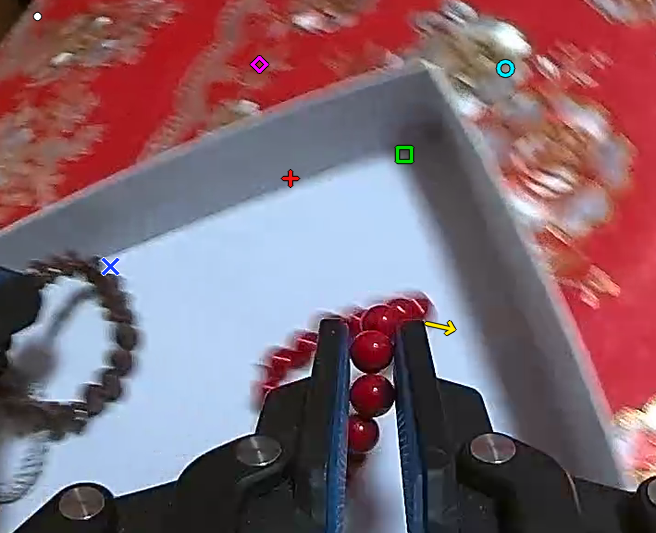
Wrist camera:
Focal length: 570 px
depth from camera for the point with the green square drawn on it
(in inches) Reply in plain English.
I'd say 8.0 inches.
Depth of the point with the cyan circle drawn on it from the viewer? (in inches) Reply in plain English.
It's about 8.3 inches away.
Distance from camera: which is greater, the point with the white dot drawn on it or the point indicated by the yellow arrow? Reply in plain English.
The point with the white dot drawn on it is the more distant one.
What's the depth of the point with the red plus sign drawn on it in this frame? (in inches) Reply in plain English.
Maybe 8.3 inches.
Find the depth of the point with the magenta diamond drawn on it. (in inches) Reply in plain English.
10.4 inches.
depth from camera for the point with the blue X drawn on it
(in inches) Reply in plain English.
Roughly 9.1 inches from the viewpoint.
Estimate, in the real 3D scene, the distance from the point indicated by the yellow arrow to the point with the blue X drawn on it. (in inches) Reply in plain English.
Somewhere around 5.7 inches.
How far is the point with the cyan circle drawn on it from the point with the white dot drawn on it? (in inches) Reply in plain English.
Estimated: 16.5 inches.
